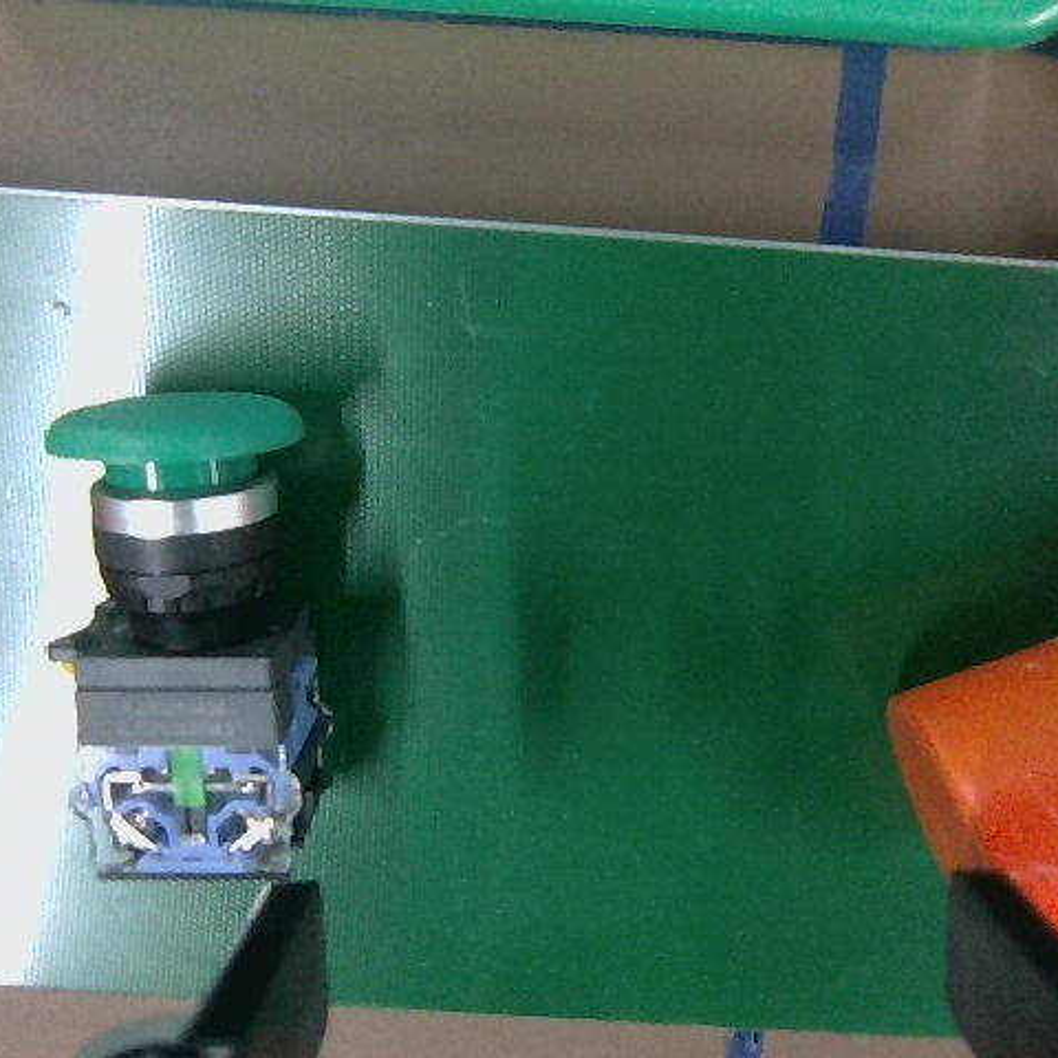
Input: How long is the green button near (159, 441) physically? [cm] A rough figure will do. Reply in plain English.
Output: Best guess, 4 centimeters.
